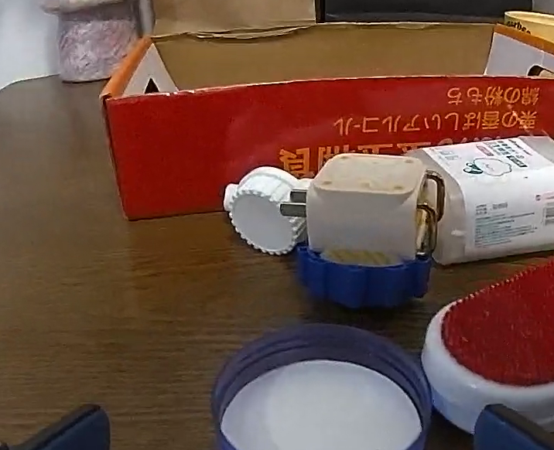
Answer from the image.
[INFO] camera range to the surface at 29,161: 16.4 in
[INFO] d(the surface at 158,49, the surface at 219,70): 2.3 in
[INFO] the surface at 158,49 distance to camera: 19.0 in
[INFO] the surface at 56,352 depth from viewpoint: 8.4 in
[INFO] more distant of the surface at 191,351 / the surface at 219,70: The surface at 219,70
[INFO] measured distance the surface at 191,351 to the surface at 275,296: 1.8 in
